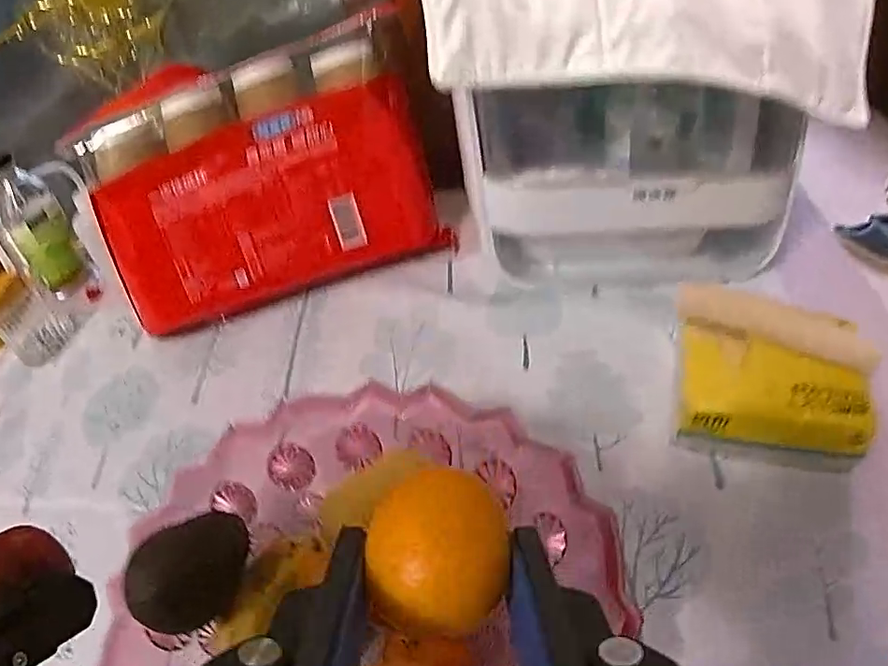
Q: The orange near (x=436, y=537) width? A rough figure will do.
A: approximately 1 inch
